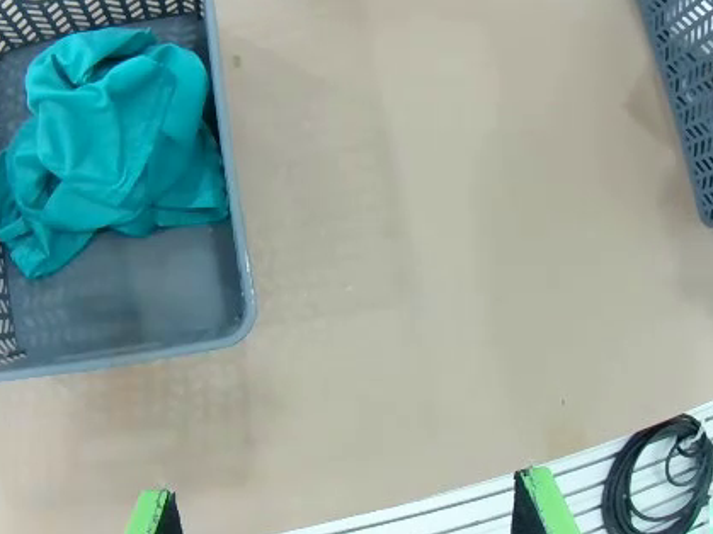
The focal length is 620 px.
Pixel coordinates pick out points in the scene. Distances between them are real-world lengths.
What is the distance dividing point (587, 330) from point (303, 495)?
0.965 feet

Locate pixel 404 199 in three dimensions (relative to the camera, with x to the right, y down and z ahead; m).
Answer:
(0.041, -0.057, 0.521)

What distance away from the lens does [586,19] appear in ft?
1.854

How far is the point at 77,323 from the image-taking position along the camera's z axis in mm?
469

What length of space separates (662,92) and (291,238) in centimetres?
41.3

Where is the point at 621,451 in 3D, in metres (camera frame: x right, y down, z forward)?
(0.328, 0.222, 0.682)

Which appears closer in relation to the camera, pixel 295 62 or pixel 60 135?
pixel 60 135

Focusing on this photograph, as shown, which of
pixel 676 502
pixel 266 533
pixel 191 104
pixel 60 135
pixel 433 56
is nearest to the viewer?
pixel 60 135

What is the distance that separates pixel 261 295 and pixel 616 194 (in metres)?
0.345

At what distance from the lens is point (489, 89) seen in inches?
21.32

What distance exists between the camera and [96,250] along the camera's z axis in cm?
47.7

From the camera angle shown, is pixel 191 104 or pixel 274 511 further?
pixel 274 511

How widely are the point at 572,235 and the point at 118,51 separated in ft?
1.359

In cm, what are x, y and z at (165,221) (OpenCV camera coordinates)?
(-15.2, -3.7, 47.6)

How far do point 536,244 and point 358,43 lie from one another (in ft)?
0.786

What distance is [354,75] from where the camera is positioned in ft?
1.719

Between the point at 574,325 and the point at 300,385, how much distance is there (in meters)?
0.252

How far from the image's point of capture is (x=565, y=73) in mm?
555

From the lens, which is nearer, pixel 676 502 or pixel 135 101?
pixel 135 101

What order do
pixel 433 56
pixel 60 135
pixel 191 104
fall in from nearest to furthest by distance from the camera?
1. pixel 60 135
2. pixel 191 104
3. pixel 433 56

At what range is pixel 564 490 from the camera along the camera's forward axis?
67.3 centimetres

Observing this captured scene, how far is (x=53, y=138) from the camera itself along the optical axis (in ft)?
1.184

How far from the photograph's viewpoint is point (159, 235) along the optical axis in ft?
1.594
